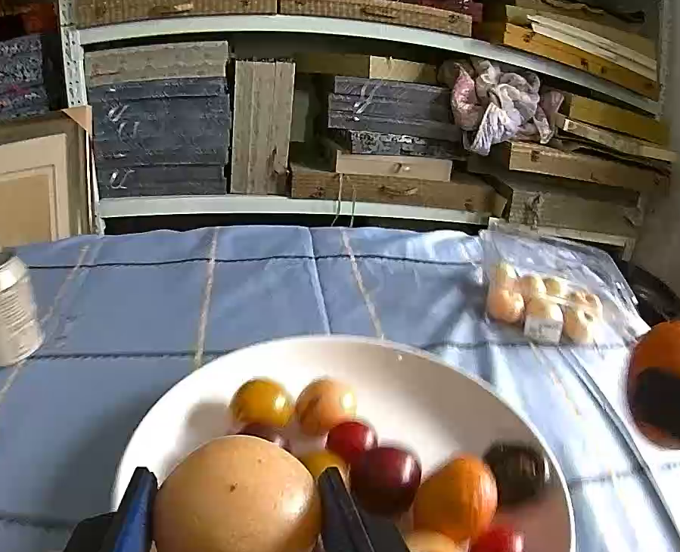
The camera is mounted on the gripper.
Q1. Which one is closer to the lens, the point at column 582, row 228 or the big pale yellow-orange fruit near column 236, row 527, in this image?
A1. The big pale yellow-orange fruit near column 236, row 527 is closer.

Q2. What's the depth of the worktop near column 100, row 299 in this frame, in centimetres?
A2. It's roughly 41.1 centimetres from the lens.

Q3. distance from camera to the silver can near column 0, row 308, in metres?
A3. 0.287 metres, roughly.

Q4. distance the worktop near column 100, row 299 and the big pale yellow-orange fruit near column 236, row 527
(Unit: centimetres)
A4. roughly 38.6 centimetres

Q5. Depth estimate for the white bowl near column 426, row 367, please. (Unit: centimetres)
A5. Maybe 32.9 centimetres.

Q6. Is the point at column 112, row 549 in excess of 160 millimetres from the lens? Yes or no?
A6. No

